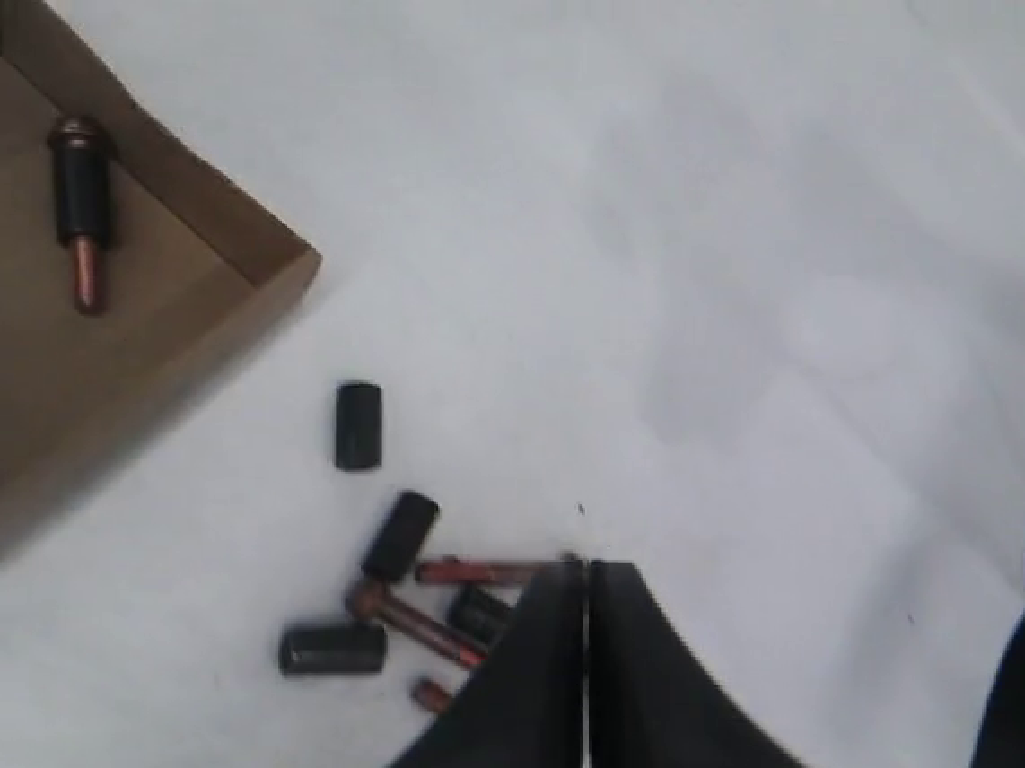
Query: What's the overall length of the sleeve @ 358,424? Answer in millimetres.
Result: ~36 millimetres
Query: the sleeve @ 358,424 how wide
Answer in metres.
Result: ~0.017 metres
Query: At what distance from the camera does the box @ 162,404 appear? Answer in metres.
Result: ~0.294 metres
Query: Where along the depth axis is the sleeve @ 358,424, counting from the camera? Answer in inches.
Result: ~13.3 inches
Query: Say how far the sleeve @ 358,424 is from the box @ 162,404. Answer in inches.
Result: ~2.7 inches
